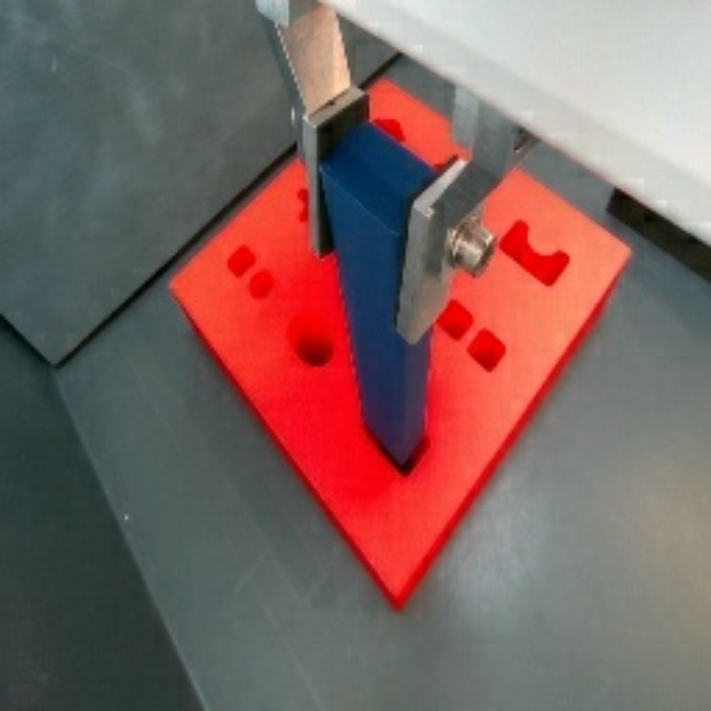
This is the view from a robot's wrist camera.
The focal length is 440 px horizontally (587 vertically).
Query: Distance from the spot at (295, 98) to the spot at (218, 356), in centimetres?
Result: Approximately 19.1 centimetres
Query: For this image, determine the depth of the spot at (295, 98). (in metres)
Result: Approximately 0.132 metres
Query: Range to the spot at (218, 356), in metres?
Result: Approximately 0.298 metres
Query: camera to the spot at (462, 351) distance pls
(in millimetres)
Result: Approximately 268 millimetres
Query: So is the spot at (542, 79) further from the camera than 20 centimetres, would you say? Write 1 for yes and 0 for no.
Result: 0
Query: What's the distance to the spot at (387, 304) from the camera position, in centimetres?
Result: Approximately 14.5 centimetres
